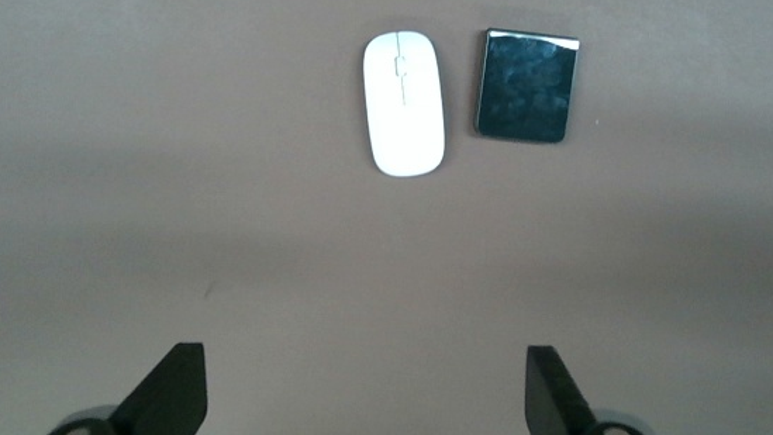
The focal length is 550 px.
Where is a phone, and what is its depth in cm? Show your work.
Location: (528, 66)
Endpoints: (520, 139), (533, 34)
Size in pixels = √((533 − 520)² + (139 − 34)²) = 106 px
Real size ≈ 8.2 cm
Distance from the camera = focal length × real size ÷ size in pixels = 550 × 8.2 ÷ 106 = 42.5 cm
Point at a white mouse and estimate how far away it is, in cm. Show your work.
Location: (403, 95)
Endpoints: (397, 33), (410, 174)
Size in pixels = √((410 − 397)² + (174 − 33)²) = 142 px
Real size ≈ 11.1 cm
Distance from the camera = focal length × real size ÷ size in pixels = 550 × 11.1 ÷ 142 = 43.0 cm
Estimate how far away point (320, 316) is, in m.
0.465
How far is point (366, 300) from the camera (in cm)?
46.4
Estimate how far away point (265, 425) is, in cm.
48.0
